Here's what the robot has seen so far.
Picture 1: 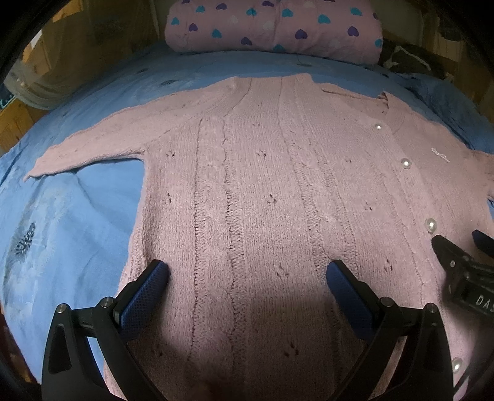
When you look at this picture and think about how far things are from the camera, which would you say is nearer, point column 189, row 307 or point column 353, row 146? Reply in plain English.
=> Point column 189, row 307, I think.
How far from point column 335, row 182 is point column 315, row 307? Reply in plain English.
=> Around 9.5 centimeters, point to point.
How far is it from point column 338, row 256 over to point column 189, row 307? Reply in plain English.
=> About 9.7 centimeters.
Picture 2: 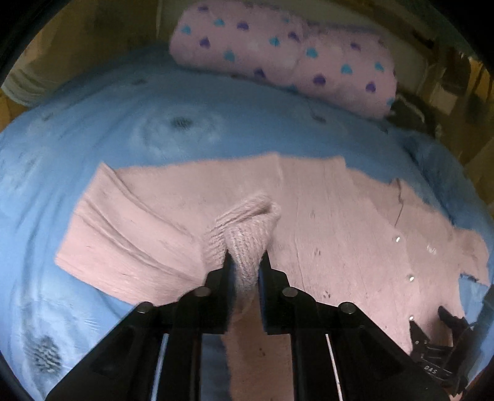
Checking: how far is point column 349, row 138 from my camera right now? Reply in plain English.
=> It's roughly 43.1 centimeters from the lens.
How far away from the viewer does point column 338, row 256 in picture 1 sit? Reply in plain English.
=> About 10.8 centimeters.
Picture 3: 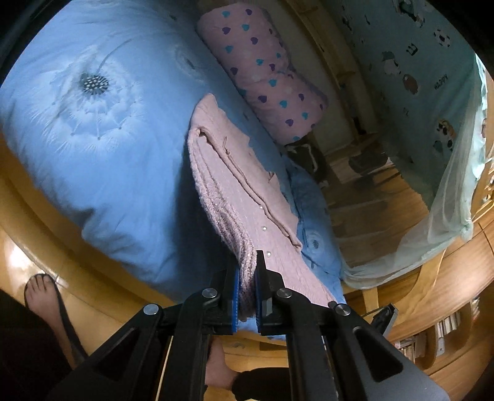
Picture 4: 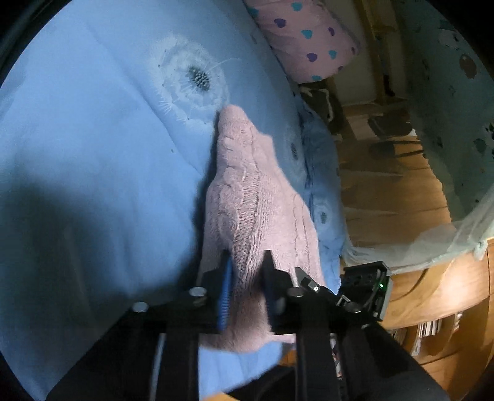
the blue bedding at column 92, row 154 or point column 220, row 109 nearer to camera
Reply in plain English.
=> the blue bedding at column 92, row 154
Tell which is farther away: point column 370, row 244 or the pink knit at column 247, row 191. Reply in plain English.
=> I'd go with point column 370, row 244.
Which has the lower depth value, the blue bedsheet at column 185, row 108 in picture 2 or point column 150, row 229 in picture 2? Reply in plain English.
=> The closer one is point column 150, row 229 in picture 2.
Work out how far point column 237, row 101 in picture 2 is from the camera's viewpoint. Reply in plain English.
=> 42.7 centimeters or so.
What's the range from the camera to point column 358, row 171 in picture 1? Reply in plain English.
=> I'd estimate 14.5 centimeters.
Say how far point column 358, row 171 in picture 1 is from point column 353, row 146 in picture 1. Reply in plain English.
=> Around 3.7 centimeters.
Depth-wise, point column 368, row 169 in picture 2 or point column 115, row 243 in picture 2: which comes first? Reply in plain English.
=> Point column 115, row 243 in picture 2 is closer.
